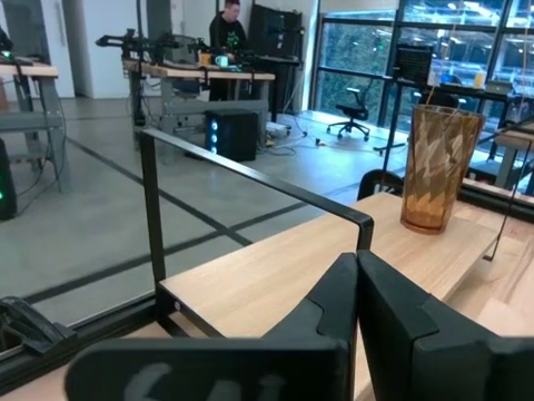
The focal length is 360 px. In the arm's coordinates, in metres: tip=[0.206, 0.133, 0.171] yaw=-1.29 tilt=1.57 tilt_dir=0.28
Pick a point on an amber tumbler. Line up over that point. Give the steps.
Amber tumbler: at (446, 127)
Going straight down, the gripper lands: below the picture
Gap right in the picture: about 0.139 m
Gap up in the picture: about 0.335 m
Picture right, in the arm's axes = (cos(yaw), sin(yaw)) = (cos(-1.29), sin(-1.29)) = (0.277, -0.961)
Picture up, in the arm's axes = (-sin(yaw), cos(yaw)) = (0.961, 0.277)
Move = gap right * picture right + gap up * picture up = 0.139 * (0.277, -0.961) + 0.335 * (0.961, 0.277) = (0.360, -0.041) m
Goal = tip + move = (0.206, 0.133) + (0.360, -0.041) = (0.566, 0.092) m
Length of the move = sqrt(0.360^2 + (-0.041)^2) = 0.362 m
Already lined up (within 0.02 m)? 0.362 >= 0.02, so no
